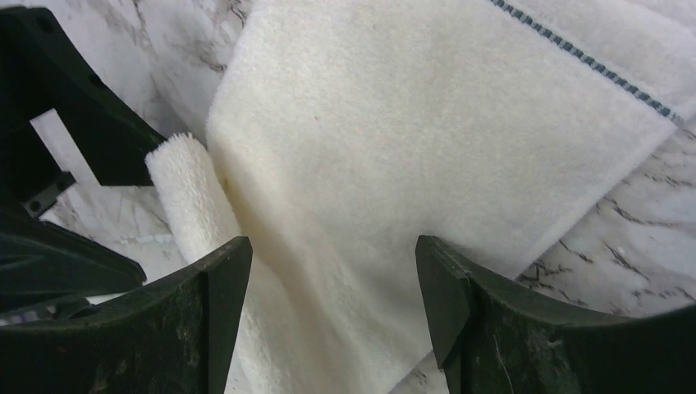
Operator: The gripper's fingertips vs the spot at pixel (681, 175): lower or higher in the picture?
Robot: lower
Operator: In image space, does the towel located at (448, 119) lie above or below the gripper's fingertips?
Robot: above
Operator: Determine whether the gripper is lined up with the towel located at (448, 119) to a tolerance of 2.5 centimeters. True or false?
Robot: false
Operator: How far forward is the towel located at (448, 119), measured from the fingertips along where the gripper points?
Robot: 2.7 centimeters
